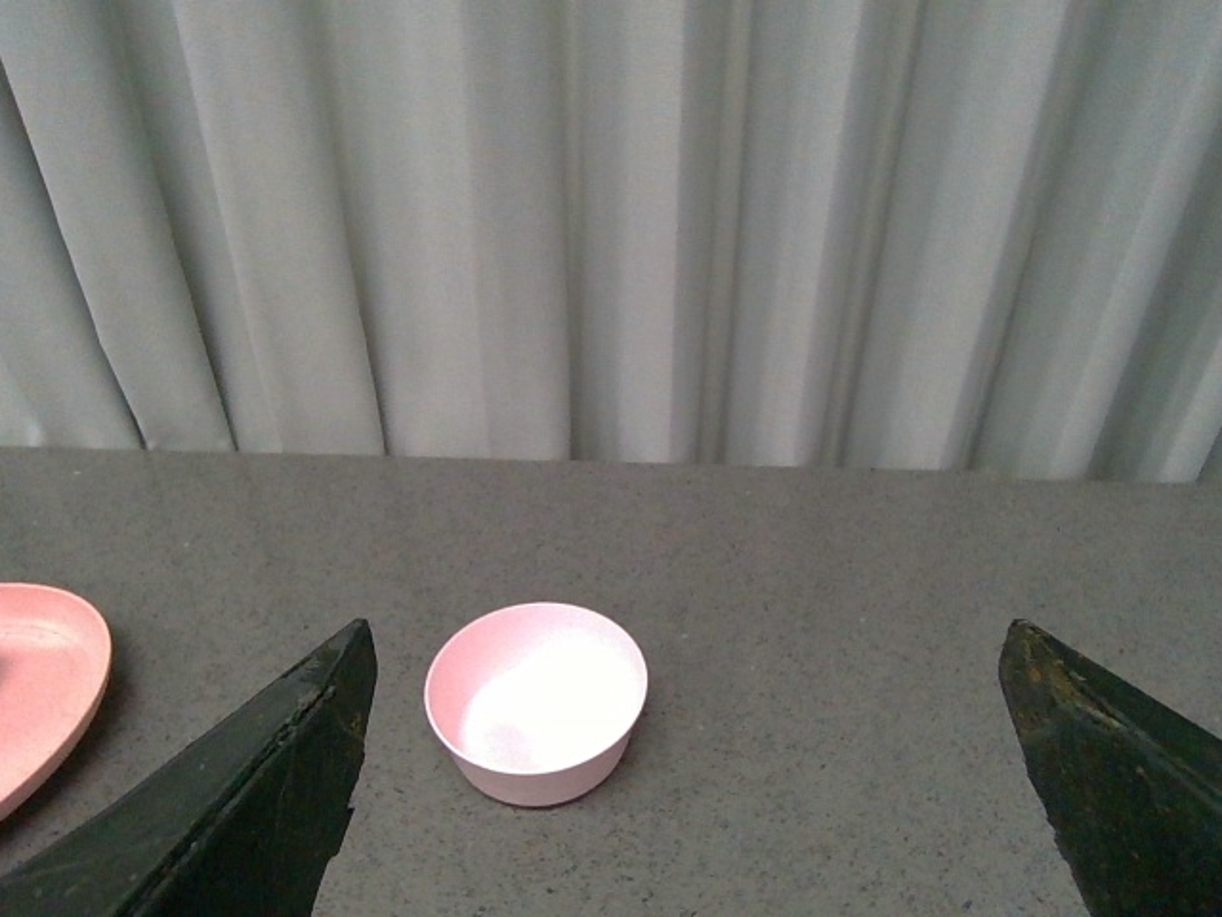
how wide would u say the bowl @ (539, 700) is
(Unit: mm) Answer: 123mm
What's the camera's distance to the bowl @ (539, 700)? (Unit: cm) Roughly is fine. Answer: 46cm
